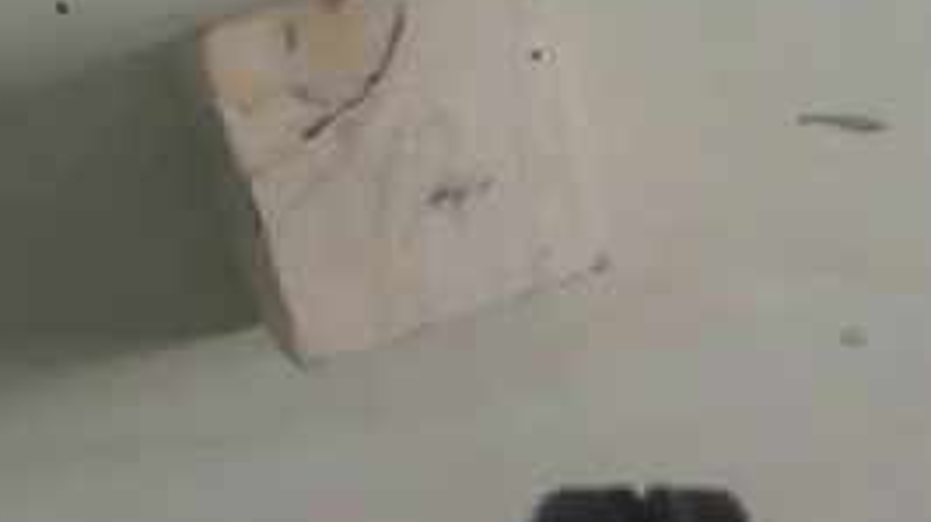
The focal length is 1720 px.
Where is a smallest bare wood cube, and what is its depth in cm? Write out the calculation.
Position in the image: (407, 169)
Edge pixels: (231, 201), (572, 108)
Size in the image = sqrt((572 - 231)**2 + (201 - 108)**2) = 353 px
Actual size ~ 4.0 cm
Depth = focal length * actual size / size in the image = 1720 * 4.0 / 353 = 19.5 cm
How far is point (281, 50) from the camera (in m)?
0.189
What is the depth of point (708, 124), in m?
0.248
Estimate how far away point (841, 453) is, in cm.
25.7
